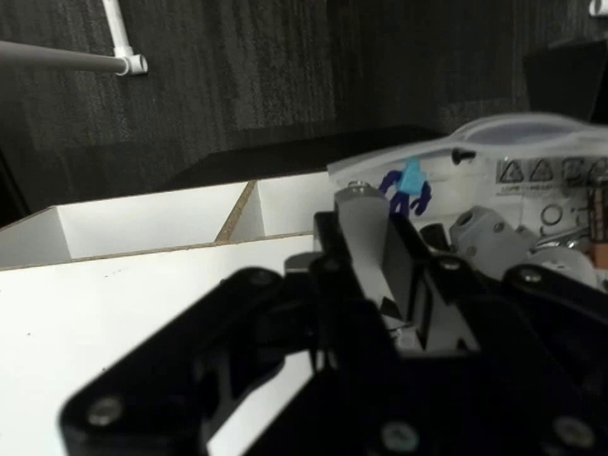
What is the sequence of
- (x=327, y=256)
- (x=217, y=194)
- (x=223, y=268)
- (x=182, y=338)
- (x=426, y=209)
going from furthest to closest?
(x=217, y=194) → (x=223, y=268) → (x=426, y=209) → (x=327, y=256) → (x=182, y=338)

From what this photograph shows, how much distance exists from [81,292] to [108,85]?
2.523ft

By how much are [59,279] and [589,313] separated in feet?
1.333

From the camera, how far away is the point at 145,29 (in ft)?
3.263

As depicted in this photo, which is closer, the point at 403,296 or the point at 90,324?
the point at 403,296

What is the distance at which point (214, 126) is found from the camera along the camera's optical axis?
3.452 feet

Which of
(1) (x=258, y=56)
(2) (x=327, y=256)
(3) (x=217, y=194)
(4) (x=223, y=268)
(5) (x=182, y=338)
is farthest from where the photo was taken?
(1) (x=258, y=56)

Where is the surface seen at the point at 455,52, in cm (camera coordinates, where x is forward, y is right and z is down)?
(102.9, 32.9, -38.4)

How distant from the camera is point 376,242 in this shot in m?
0.165

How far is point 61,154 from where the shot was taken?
42.12 inches

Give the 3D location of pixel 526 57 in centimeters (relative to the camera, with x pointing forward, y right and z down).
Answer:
(104.5, 49.0, -37.5)

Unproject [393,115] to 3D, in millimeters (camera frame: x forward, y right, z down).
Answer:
(1057, 201, -254)

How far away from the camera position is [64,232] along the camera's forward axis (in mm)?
655

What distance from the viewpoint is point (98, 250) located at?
0.657 meters

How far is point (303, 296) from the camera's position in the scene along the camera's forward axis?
12.2 centimetres

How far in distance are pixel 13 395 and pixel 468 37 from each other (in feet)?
3.399

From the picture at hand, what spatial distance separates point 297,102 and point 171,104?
0.284 meters

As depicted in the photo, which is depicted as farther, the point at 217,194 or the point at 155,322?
the point at 217,194

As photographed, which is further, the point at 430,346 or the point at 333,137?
the point at 333,137

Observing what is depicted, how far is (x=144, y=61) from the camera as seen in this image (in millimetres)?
1002

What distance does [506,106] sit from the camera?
42.28 inches

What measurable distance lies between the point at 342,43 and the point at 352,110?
143mm

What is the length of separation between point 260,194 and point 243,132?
1.417 ft
